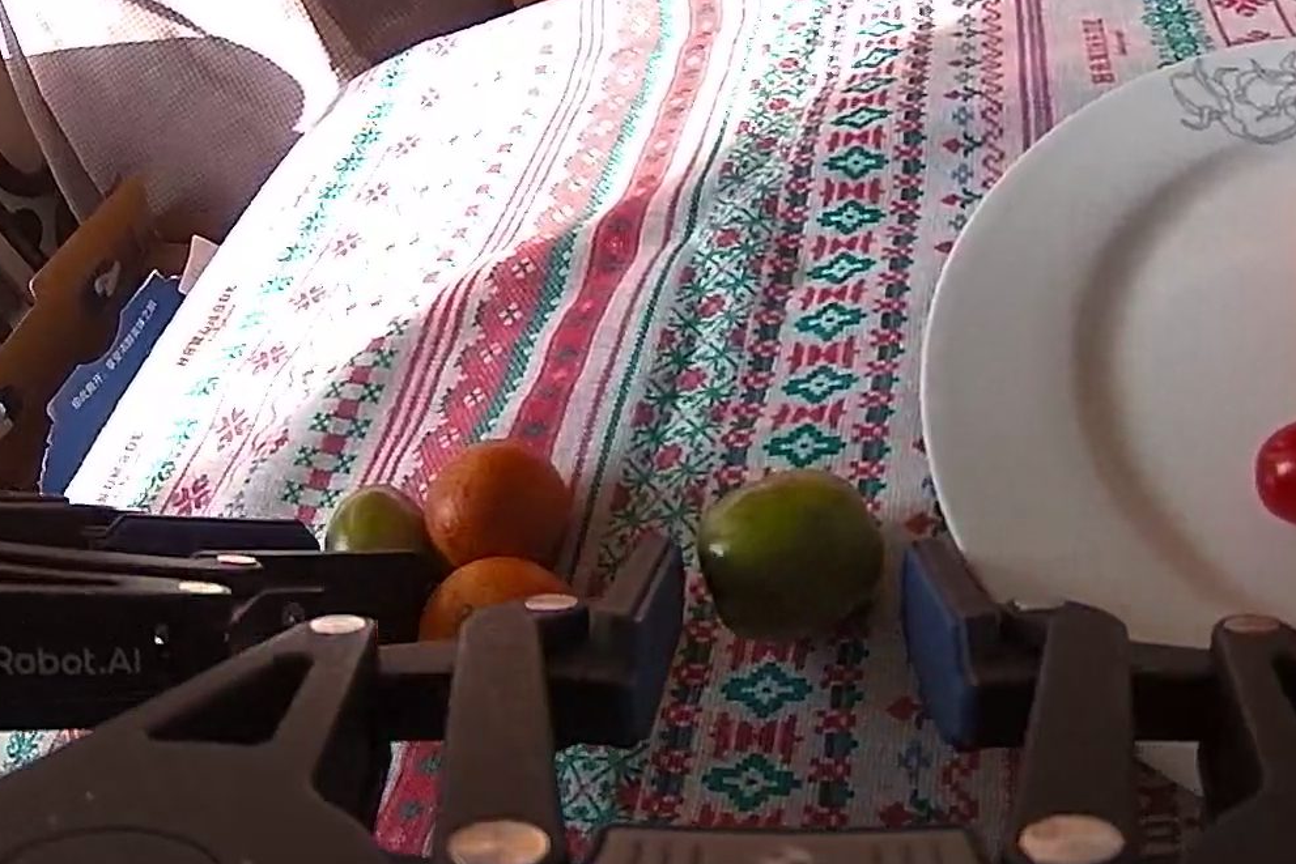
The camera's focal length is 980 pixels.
The estimated width of the green fruit at [793, 552] is 3.0 cm.
Going straight from the green fruit at [793, 552] to the white plate at [1126, 322] covers 8.6 cm.
Seen from the camera, of the green fruit at [793, 552] and the white plate at [1126, 322] the further one is the white plate.
